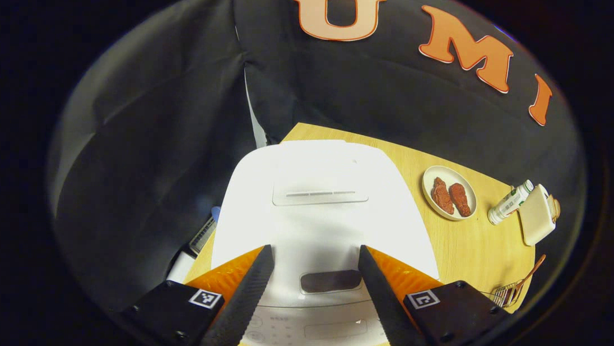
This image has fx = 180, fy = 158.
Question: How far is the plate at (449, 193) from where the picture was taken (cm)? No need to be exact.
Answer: 40

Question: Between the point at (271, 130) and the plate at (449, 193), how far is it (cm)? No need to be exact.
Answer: 88

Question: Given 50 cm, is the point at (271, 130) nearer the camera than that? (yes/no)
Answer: No

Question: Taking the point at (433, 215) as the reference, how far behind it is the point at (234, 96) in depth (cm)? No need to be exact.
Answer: 34

